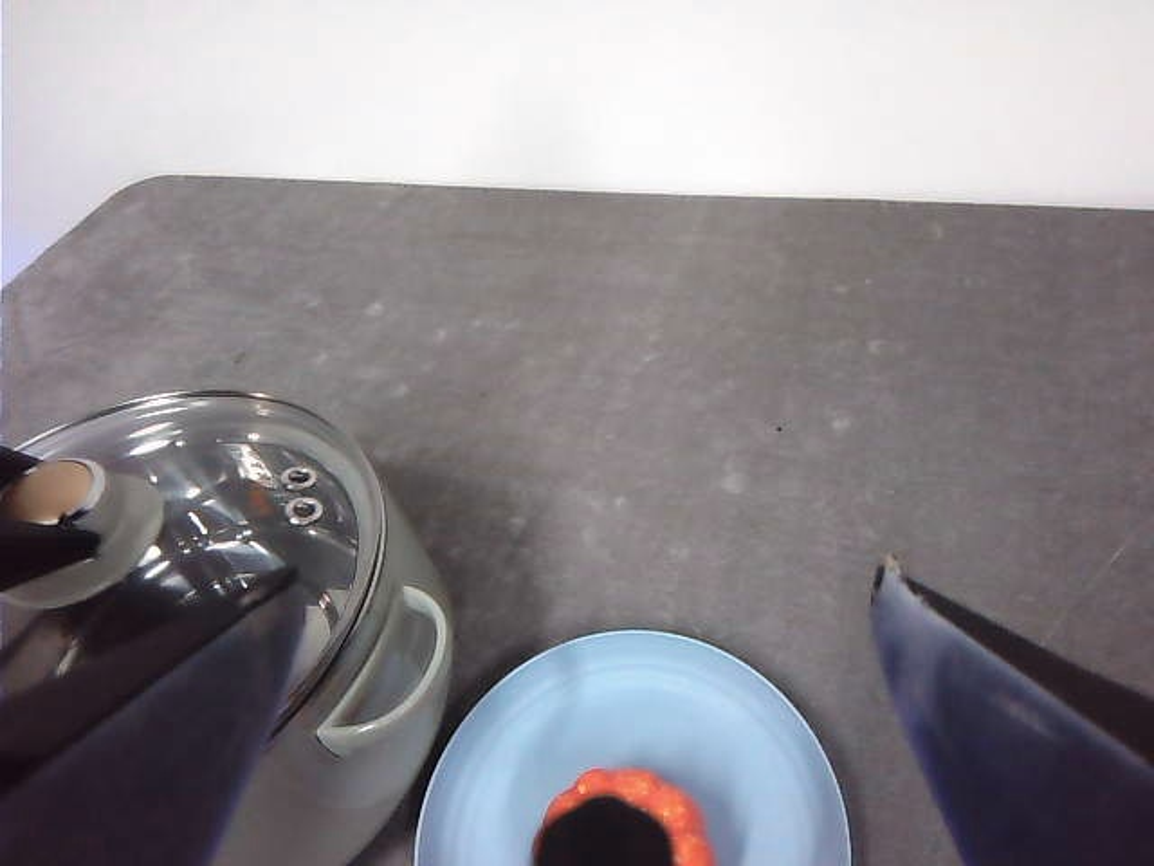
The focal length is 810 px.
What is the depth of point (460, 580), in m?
0.509
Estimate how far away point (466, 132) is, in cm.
80.3
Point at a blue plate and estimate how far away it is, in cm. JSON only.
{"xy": [659, 702], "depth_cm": 43.4}
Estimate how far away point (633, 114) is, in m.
0.739
